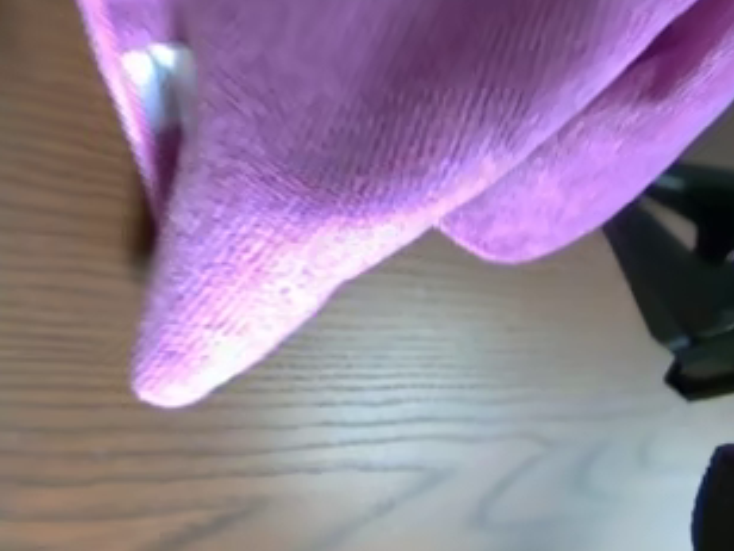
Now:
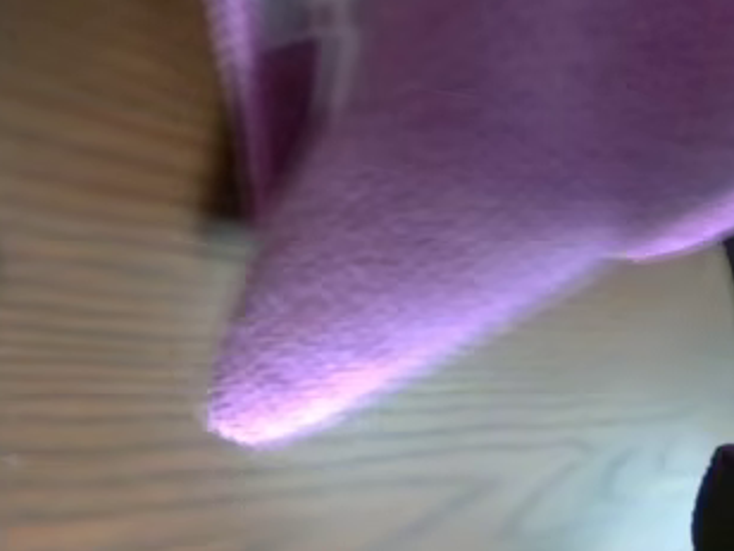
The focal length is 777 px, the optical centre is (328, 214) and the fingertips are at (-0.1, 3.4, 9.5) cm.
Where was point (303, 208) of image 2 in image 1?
[172, 233]
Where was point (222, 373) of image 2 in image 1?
[134, 352]
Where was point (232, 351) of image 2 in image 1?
[140, 338]
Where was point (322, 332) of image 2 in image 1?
[194, 317]
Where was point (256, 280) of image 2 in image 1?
[146, 286]
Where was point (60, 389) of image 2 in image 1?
[38, 381]
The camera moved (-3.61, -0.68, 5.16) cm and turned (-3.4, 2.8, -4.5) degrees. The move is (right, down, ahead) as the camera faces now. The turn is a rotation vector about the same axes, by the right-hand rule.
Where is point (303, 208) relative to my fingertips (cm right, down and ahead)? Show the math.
Same point in image 1: (172, 233)
Lens distortion: small
With the camera's turn undone = (172, 233) rotated by (3.4, -2.8, 4.5) degrees = (133, 173)
Parallax in x = 133 - 303 = -170 px
Pixels from centre = 133 - 328 = -195 px
Depth = (focal length * move right - pixels from centre * move ahead) / parallax = (777 * (-3.61) - (-195) * 5.16) / (-170) = (-2804.97 - (-1006.2)) / (-170) = -1798.77 / (-170) = 10.6 cm
Right of the camera = (x - centre x) * depth / focal length = (303 - 328) * 10.6 / 777 = -0.3 cm
Down from the camera = (y - centre y) * depth / focal length = (208 - 214) * 10.6 / 777 = -0.1 cm
Offset = (right, down, depth) - fingertips = (-0.3, -0.1, 10.6) - (-0.1, 3.4, 9.5) = (-0.2, -3.5, 1.1) cm
Between the fingers? no
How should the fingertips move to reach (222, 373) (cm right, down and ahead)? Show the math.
Same point in image 1: (134, 352)
Lens distortion: small
With the camera's turn undone = (134, 352) rotated by (3.4, -2.8, 4.5) degrees = (86, 289)
Parallax in x = 86 - 222 = -136 px
Pixels from centre = 86 - 328 = -242 px
Depth = (focal length * move right - pixels from centre * move ahead) / parallax = (777 * (-3.61) - (-242) * 5.16) / (-136) = (-2804.97 - (-1248.72)) / (-136) = -1556.25 / (-136) = 11.4 cm
Right of the camera = (x - centre x) * depth / focal length = (222 - 328) * 11.4 / 777 = -1.6 cm
Down from the camera = (y - centre y) * depth / focal length = (373 - 214) * 11.4 / 777 = 2.3 cm
Offset = (right, down, depth) - fingertips = (-1.6, 2.3, 11.4) - (-0.1, 3.4, 9.5) = (-1.5, -1.1, 1.9) cm
Between the fingers? no
